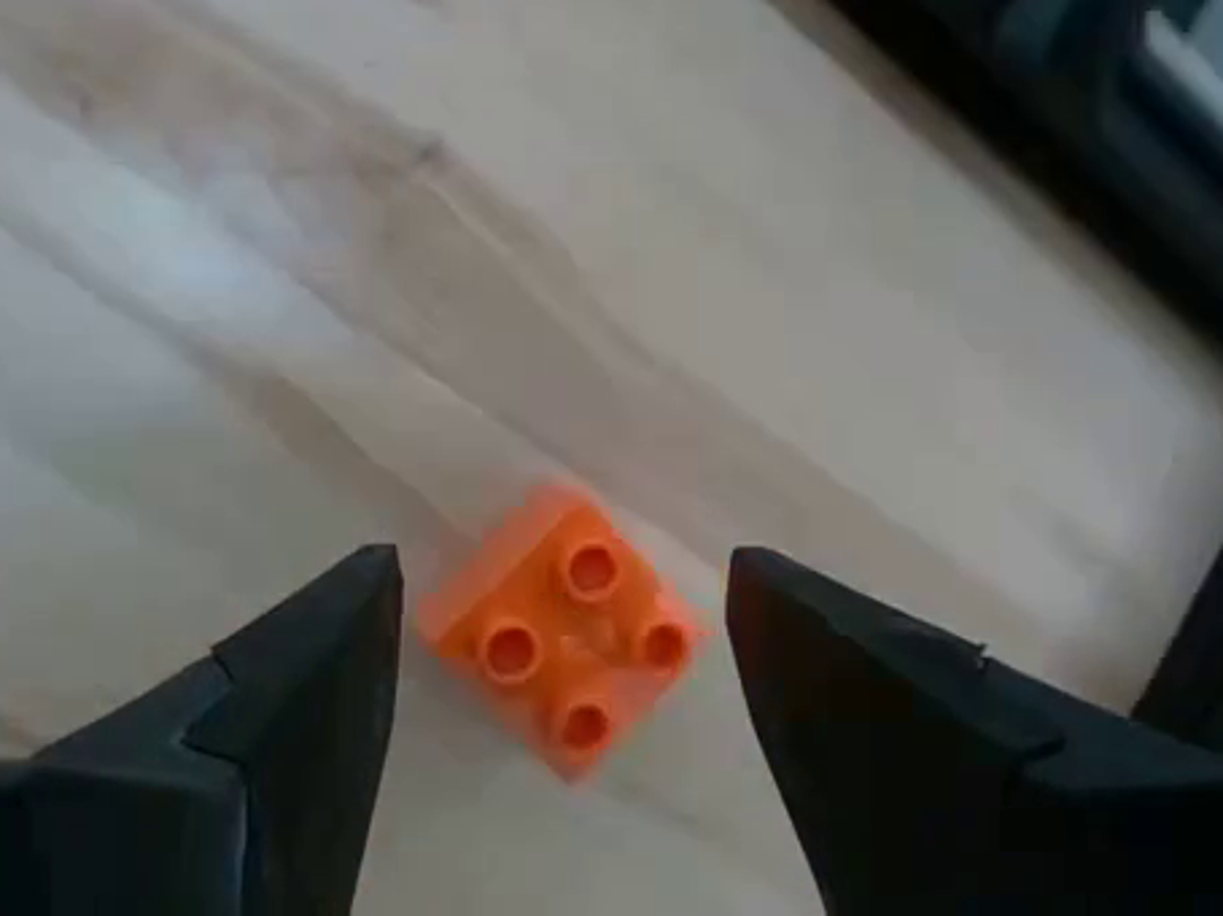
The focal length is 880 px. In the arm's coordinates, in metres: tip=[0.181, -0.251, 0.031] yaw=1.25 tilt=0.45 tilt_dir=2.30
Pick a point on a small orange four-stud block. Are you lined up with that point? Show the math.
Small orange four-stud block: pixel (561, 631)
Going straight down, the gripper lands at: (535, 568)
Offset right in the image ≈ 0.004 m
Offset up in the image ≈ -0.009 m
Image right, in the arm's axes = (cos(yaw), sin(yaw)) = (cos(1.25), sin(1.25)) = (0.315, 0.949)
Image up, in the arm's axes = (-sin(yaw), cos(yaw)) = (-0.949, 0.315)
Move = offset right × image right + offset up × image up = 0.004 × (0.315, 0.949) + (-0.009) × (-0.949, 0.315) = (0.010, 0.001) m
New position = tip + move = (0.181, -0.251) + (0.010, 0.001) = (0.191, -0.250) m
Distance to move = √(0.010² + 0.001²) = 0.010 m
Lined up (within 0.02 m)? 0.010 < 0.02, so yes
